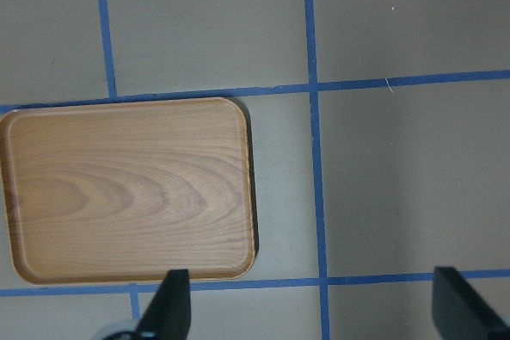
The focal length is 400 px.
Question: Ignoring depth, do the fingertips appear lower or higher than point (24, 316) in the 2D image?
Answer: Higher

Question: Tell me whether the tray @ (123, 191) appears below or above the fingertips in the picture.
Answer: Above

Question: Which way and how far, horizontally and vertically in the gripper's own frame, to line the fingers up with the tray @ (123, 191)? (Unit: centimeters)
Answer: Left 20.8cm and down 5.1cm

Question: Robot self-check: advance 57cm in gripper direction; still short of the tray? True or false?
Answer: False

